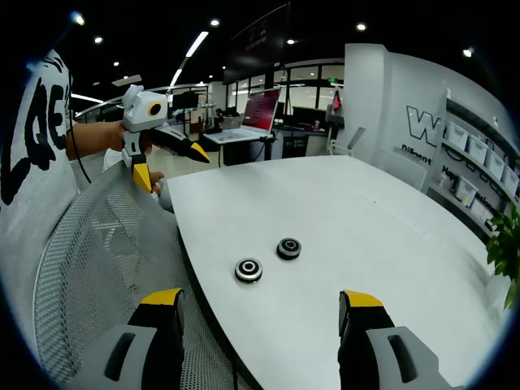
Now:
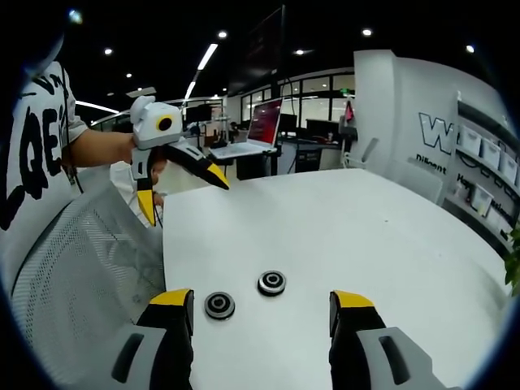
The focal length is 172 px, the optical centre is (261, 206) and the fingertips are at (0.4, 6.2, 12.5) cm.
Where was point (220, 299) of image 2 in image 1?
[250, 263]
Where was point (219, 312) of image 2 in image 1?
[249, 274]
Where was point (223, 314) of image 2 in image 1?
[252, 276]
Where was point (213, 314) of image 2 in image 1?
[242, 276]
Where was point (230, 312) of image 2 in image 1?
[258, 275]
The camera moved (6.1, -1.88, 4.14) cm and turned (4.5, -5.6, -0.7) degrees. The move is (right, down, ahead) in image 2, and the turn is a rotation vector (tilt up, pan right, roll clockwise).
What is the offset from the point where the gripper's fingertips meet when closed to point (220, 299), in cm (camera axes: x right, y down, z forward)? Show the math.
Same point in image 1: (250, 263)
Lens distortion: too large to triangulate
Estimated depth ≈ 21.1 cm
Right of the camera ≈ -5.7 cm
Down from the camera ≈ 13.0 cm
Offset = (right, down, depth) − fingertips = (-5.7, 13.0, 21.1) − (0.4, 6.2, 12.5) = (-6.1, 6.8, 8.6) cm
Between the fingers? no
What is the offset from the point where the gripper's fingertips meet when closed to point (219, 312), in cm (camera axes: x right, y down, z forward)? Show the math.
Same point in image 1: (249, 274)
Lens distortion: too large to triangulate
Estimated depth ≈ 19.3 cm
Right of the camera ≈ -5.6 cm
Down from the camera ≈ 14.1 cm
Offset = (right, down, depth) − fingertips = (-5.6, 14.1, 19.3) − (0.4, 6.2, 12.5) = (-6.0, 7.9, 6.8) cm
Between the fingers? no
